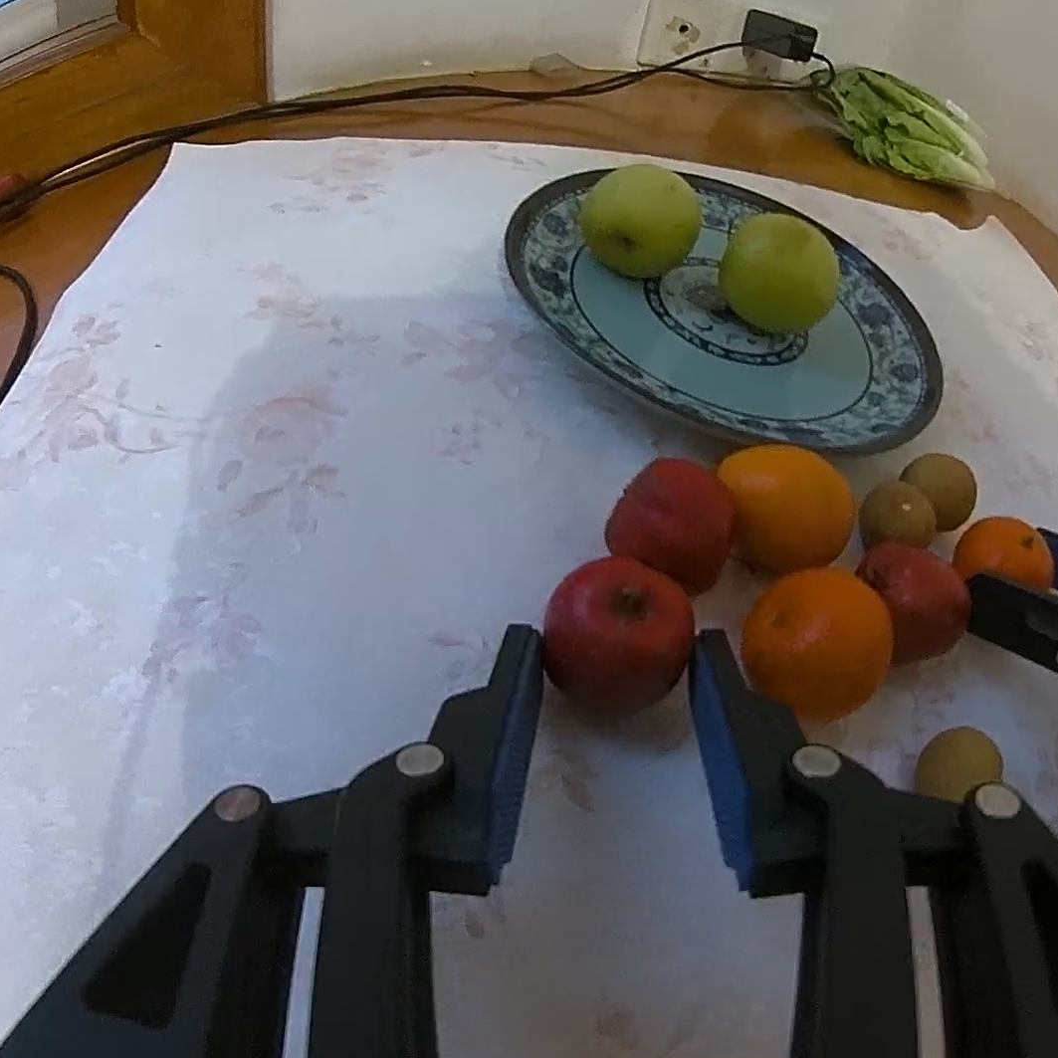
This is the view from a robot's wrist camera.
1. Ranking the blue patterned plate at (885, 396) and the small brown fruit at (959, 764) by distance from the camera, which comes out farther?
The blue patterned plate, I'd say.
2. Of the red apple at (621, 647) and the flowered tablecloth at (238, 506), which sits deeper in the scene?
The flowered tablecloth sits farther back.
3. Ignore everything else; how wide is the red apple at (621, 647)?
Just about 2.9 cm.
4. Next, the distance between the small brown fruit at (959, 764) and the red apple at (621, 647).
The distance is about 9.0 cm.
